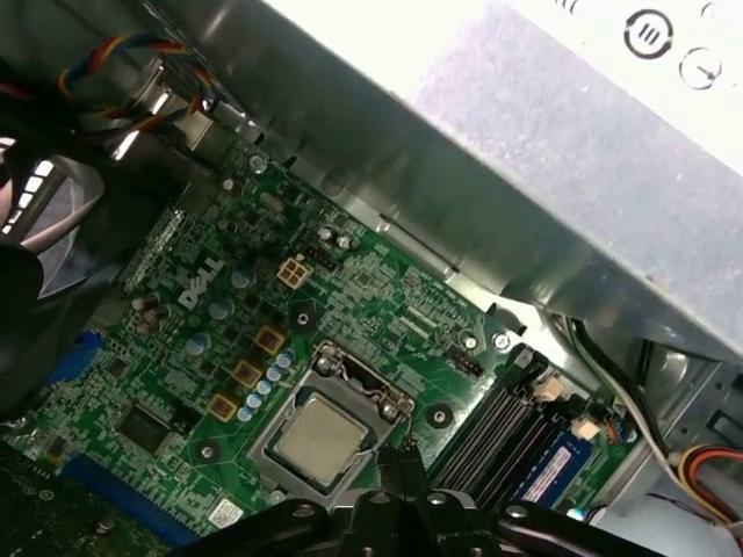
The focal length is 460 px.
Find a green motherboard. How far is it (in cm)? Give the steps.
Position in the image: (253, 277)
Edge pixels: (178, 521), (383, 238)
Apparent span = sqrt((383 - 178)**2 + (521 - 238)**2) = 349 px
Real span ~ 16.1 cm
Depth = focal length * real span / apparent span = 460 * 16.1 / 349 = 21.2 cm
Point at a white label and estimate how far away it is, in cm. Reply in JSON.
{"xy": [563, 455], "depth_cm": 18.9}
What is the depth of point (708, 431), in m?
0.213
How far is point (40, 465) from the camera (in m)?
0.192
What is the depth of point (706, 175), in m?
0.062
